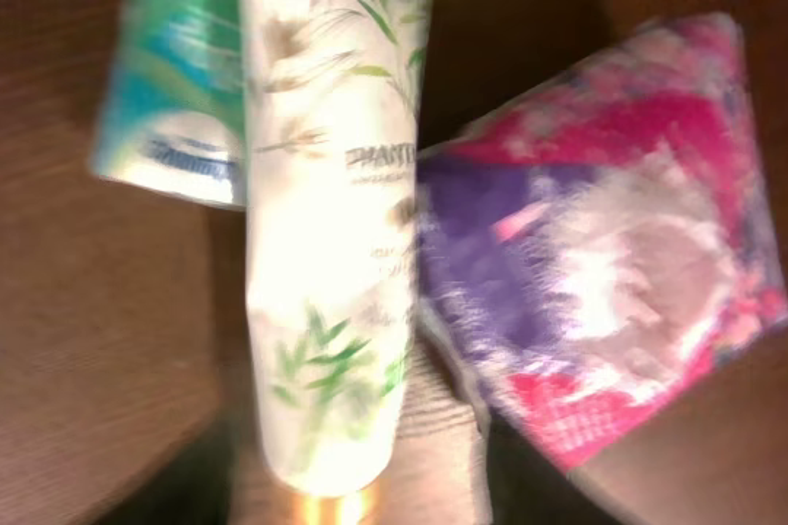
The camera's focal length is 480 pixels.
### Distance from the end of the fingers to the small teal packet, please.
I estimate 11.0 centimeters.

